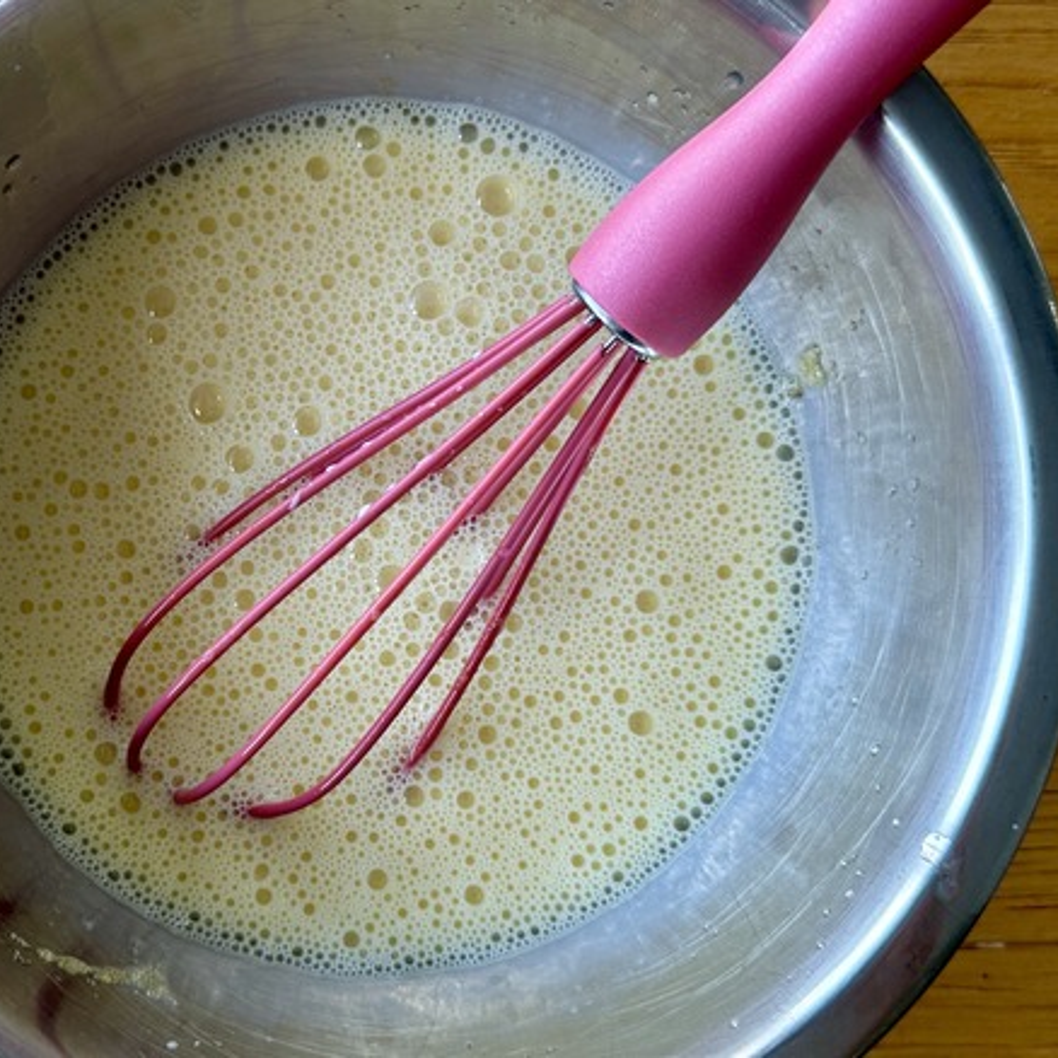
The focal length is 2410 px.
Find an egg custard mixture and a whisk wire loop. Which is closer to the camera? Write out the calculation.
Egg custard mixture: pixel (266, 382), depth ≈ 38.1 cm
Whisk wire loop: pixel (472, 508), depth ≈ 34.5 cm
Compare the depths: 34.5 < 38.1
Answer: whisk wire loop
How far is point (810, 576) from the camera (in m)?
0.381
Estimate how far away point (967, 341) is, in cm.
33.1
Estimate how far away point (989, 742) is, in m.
0.326
